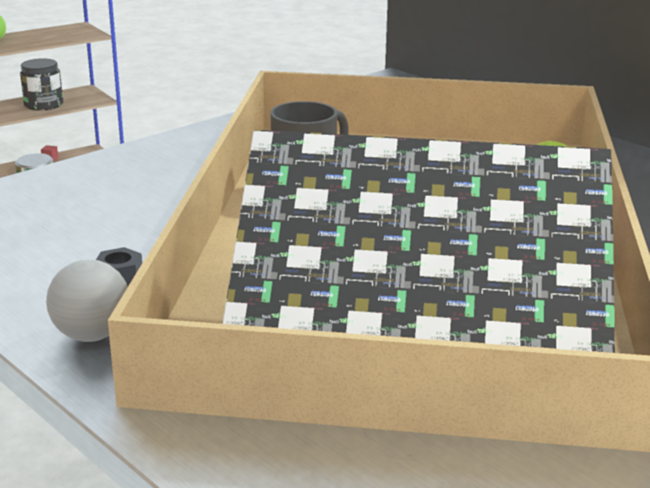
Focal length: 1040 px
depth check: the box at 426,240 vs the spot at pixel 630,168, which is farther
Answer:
spot at pixel 630,168
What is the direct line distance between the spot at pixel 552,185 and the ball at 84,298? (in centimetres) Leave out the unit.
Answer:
37.7
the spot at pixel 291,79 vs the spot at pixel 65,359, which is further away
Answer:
spot at pixel 291,79
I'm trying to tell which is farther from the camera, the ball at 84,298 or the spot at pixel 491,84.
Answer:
spot at pixel 491,84
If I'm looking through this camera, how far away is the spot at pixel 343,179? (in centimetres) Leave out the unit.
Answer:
82.9
